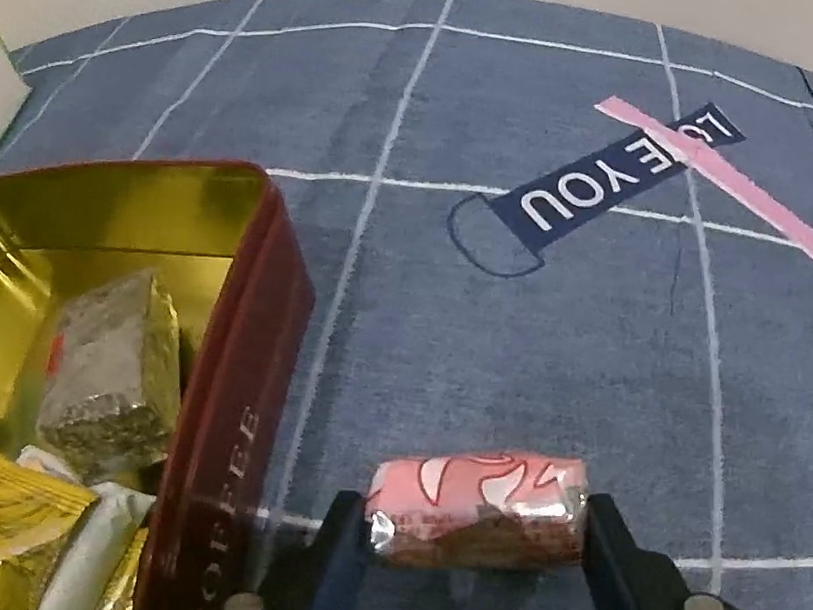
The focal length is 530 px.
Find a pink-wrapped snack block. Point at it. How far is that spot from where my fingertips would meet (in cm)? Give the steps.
Where the fingertips would meet: at (472, 500), depth ≈ 13.1 cm
Pink-wrapped snack block: at (479, 508), depth ≈ 10.7 cm
Forward = object depth - fingertip depth = 10.7 - 13.1 = -2.4 cm
Right of the fingertips ≈ 0.2 cm
Down from the fingertips ≈ -0.4 cm
Total distance = √(forward² + right² + down²) = √((-2.4)² + 0.2² + (-0.4)²) = 2.4 cm
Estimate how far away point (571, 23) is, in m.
0.258
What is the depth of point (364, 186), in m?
0.191
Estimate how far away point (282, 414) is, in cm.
15.0
